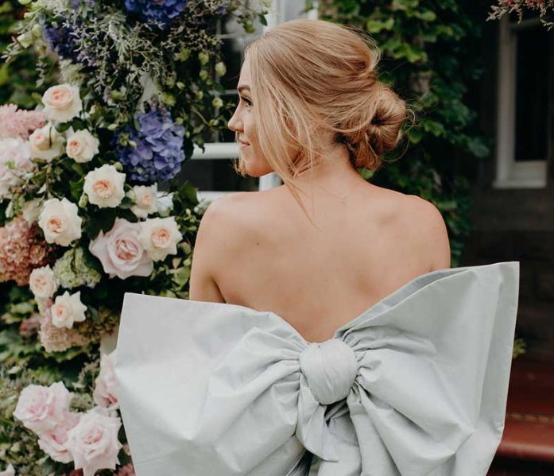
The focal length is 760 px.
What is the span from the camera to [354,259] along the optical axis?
1.47m

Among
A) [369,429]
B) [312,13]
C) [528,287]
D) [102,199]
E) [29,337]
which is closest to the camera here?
[369,429]

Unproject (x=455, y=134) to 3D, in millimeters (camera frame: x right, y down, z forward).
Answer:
(909, -527, 3893)

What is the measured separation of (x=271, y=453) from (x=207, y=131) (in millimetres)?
1463

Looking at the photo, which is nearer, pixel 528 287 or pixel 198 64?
pixel 198 64

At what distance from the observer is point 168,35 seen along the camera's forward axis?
2.47 metres

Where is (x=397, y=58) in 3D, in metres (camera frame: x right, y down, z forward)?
(0.57, -0.85, 3.60)

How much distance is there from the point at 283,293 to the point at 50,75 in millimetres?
1622

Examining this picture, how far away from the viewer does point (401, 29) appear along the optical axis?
3635mm

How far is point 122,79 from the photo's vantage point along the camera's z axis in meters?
2.50

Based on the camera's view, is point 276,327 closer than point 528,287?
Yes

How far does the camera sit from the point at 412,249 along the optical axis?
1.53 m

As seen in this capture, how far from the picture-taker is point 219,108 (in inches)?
103

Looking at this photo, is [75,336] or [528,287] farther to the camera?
[528,287]

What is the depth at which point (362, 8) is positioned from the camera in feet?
12.1

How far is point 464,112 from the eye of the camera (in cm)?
385

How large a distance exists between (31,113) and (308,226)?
146 centimetres

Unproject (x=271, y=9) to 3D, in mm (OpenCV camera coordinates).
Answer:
(-19, -794, 2645)

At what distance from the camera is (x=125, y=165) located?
2.42 metres

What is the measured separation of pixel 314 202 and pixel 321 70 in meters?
0.26

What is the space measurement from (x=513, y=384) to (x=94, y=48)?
9.30ft

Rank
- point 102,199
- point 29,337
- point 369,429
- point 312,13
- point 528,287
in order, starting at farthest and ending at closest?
1. point 528,287
2. point 312,13
3. point 29,337
4. point 102,199
5. point 369,429

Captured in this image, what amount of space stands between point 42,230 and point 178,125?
1.80 feet
